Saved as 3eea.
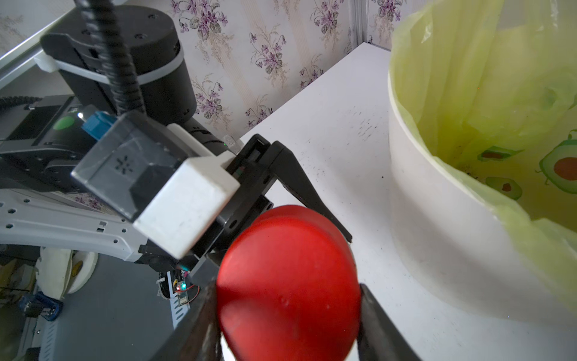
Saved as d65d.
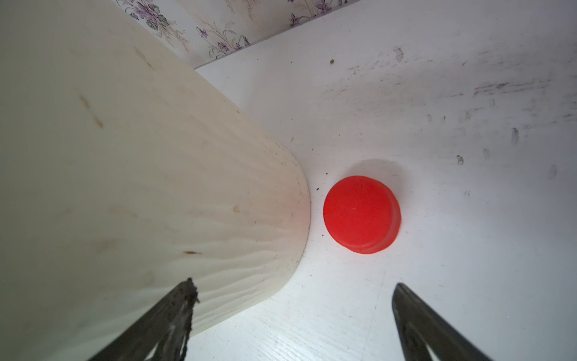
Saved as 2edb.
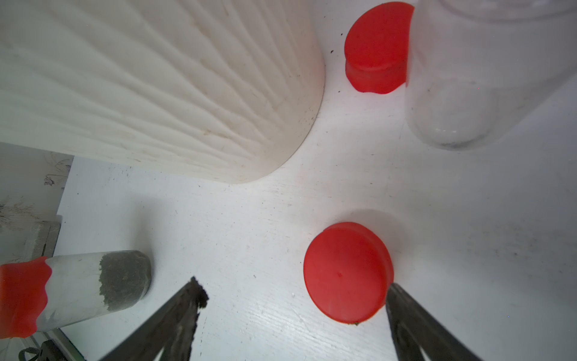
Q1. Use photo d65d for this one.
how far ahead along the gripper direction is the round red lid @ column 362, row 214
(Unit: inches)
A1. Approx. 3.5 inches

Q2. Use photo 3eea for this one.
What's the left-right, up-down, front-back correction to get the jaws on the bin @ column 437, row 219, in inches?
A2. Right 4.0 inches / up 0.1 inches / forward 2.1 inches

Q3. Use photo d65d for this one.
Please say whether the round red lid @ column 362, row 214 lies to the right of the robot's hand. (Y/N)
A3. Y

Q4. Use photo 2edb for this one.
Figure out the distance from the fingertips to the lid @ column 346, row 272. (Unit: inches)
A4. Approx. 2.9 inches

